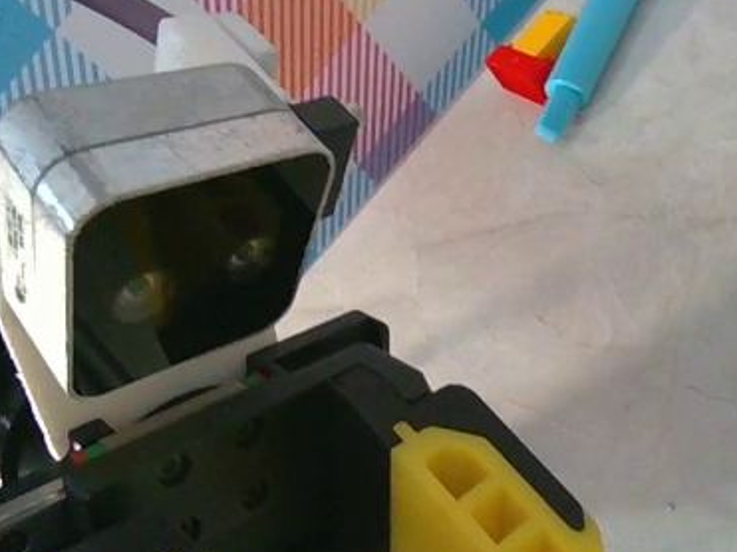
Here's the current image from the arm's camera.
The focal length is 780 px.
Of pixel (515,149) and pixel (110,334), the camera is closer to pixel (110,334).
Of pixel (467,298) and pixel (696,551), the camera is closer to pixel (696,551).
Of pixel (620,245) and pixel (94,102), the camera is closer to pixel (94,102).
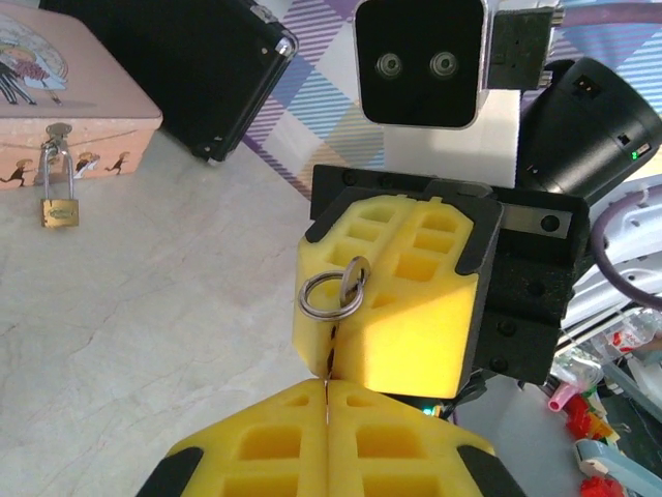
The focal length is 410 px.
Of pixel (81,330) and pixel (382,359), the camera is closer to pixel (382,359).
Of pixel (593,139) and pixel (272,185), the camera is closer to pixel (593,139).
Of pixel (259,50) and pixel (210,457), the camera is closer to pixel (210,457).
